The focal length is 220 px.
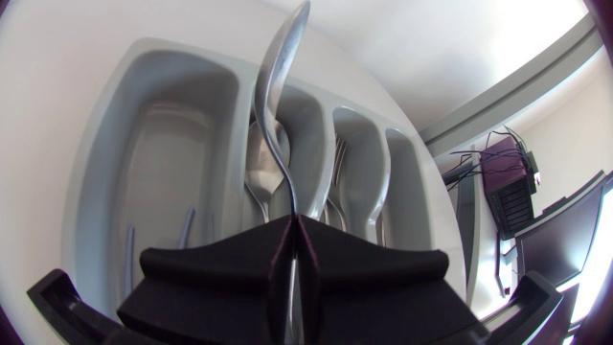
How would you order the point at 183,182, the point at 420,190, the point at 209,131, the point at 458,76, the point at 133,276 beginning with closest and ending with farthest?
the point at 133,276 < the point at 183,182 < the point at 209,131 < the point at 420,190 < the point at 458,76

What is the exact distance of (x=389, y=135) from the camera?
210mm

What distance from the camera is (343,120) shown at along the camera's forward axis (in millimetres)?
185

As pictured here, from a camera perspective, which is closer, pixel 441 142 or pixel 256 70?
pixel 256 70

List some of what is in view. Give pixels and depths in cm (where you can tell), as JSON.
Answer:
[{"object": "spoon", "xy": [273, 103]}, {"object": "grey organizer", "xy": [116, 144], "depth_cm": 10.4}]

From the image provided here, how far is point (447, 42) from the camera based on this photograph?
1.295 feet

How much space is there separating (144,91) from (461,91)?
0.829m

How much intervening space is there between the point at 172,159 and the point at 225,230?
8.2cm

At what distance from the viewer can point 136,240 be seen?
10.7cm

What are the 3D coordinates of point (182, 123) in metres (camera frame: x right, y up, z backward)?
(-0.091, 0.030, -0.153)

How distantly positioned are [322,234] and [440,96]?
2.457ft

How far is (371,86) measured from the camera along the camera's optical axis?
1.152 feet

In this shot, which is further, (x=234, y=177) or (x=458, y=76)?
(x=458, y=76)

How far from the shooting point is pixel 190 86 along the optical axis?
0.135m

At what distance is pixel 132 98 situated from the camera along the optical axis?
0.372 ft

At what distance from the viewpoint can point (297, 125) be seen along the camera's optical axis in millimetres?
172

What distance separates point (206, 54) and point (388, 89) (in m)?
0.577

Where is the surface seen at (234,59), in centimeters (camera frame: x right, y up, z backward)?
(-4.3, 6.9, -13.2)
